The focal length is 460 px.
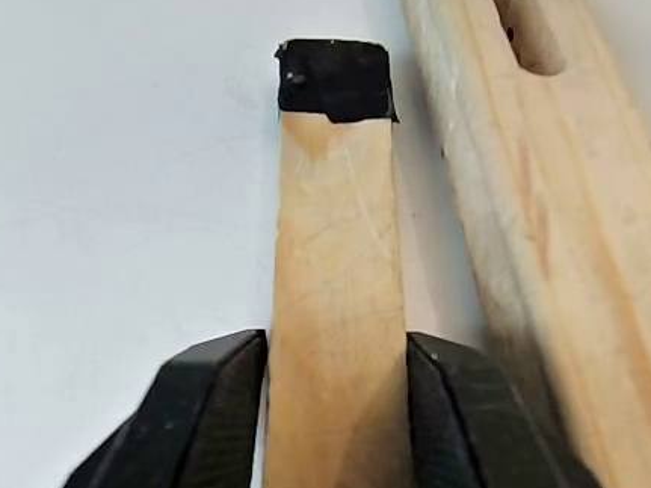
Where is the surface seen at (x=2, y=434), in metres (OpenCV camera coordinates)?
(-0.071, 0.042, 0.096)

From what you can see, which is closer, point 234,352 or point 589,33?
point 234,352

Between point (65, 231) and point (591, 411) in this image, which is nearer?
point (591, 411)

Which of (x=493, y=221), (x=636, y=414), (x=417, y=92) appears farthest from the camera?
(x=417, y=92)

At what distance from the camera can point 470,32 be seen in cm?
11.9

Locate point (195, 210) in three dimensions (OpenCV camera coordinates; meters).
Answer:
(-0.035, -0.008, 0.124)

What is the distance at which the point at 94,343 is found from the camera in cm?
10.7

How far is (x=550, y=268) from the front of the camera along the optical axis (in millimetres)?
91

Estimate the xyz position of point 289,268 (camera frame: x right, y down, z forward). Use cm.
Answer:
(-0.8, 0.5, 9.9)

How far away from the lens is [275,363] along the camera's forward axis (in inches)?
3.49

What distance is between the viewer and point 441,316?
4.51 inches

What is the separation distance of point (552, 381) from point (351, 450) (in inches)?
1.57

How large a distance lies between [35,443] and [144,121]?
88 mm

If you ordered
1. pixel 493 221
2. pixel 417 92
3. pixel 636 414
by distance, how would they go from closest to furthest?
pixel 636 414
pixel 493 221
pixel 417 92

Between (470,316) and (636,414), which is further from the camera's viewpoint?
(470,316)

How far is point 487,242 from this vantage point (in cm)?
10.5

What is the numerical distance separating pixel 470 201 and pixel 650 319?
4.5 cm

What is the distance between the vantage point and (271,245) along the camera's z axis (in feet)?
0.40

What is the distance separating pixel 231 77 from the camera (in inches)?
5.71

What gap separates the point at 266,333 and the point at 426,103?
0.09 metres

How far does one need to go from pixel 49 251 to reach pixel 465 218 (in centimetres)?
10.5

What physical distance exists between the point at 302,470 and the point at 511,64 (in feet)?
0.34

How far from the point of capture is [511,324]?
0.10m
